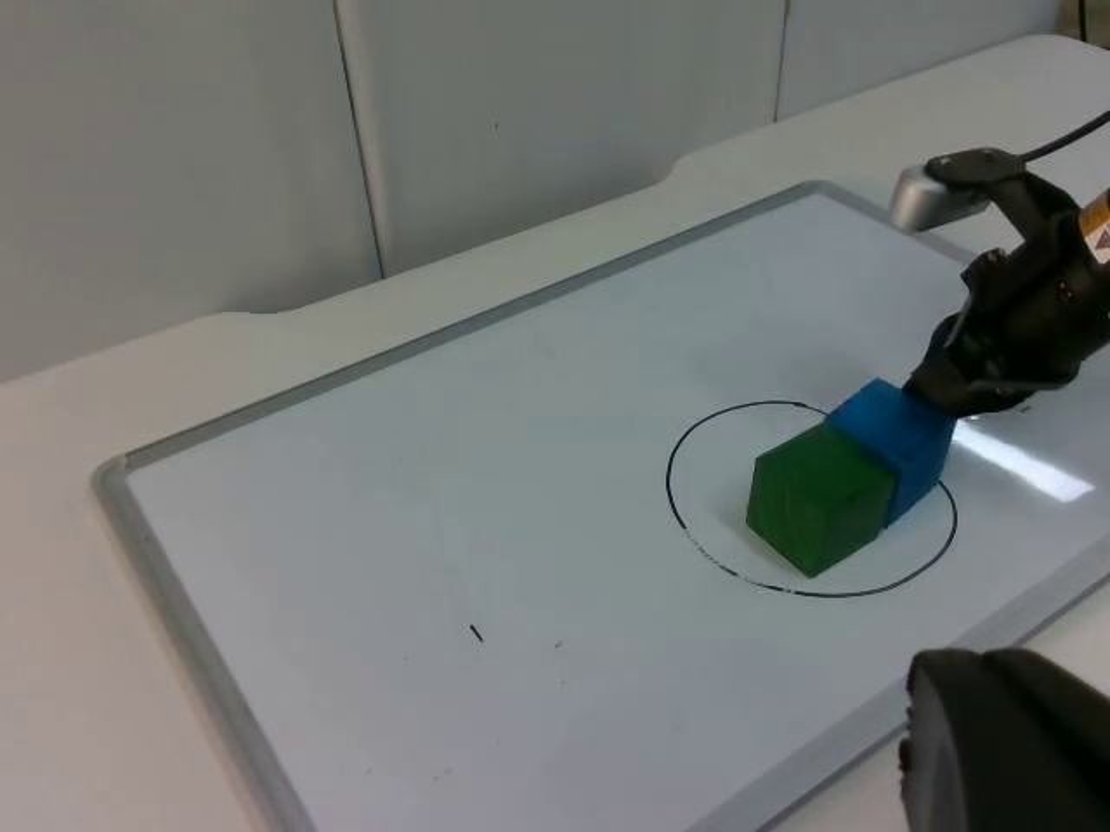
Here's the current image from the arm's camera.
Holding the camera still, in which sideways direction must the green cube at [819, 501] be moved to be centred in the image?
left
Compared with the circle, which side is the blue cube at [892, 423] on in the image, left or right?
right
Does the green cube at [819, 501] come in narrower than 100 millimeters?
yep
